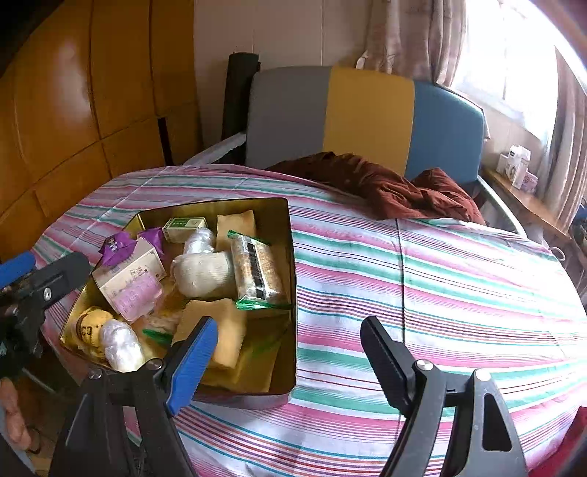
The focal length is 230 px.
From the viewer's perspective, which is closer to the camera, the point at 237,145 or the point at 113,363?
the point at 113,363

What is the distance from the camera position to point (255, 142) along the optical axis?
0.986 meters

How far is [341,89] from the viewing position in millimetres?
753

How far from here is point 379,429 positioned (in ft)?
0.492

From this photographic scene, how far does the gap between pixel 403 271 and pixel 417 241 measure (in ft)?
0.315

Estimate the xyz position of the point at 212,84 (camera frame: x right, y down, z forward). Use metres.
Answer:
(-0.475, -1.086, 1.060)

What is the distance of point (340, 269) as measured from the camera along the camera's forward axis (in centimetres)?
30.4

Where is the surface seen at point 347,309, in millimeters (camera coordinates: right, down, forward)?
(70, 62, 255)

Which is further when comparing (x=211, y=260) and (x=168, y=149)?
(x=168, y=149)

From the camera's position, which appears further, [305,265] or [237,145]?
[237,145]

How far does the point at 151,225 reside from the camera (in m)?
0.354

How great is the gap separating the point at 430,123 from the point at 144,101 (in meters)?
1.353

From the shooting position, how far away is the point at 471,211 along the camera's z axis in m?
0.519

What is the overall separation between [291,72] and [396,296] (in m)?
1.039

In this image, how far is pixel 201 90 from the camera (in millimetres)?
1093

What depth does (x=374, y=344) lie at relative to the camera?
92mm

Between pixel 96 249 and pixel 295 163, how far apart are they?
0.630 meters

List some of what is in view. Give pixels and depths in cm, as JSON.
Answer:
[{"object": "grain snack bar", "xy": [257, 270], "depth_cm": 23.0}]
